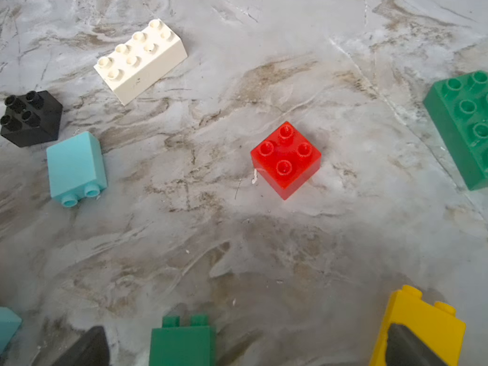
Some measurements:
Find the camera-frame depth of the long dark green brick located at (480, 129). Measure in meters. 0.183
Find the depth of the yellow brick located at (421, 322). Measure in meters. 0.152
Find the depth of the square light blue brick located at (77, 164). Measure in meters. 0.215
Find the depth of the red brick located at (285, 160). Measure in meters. 0.193
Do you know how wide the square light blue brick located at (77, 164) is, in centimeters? 3.6
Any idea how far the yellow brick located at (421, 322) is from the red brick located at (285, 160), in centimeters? 10.3
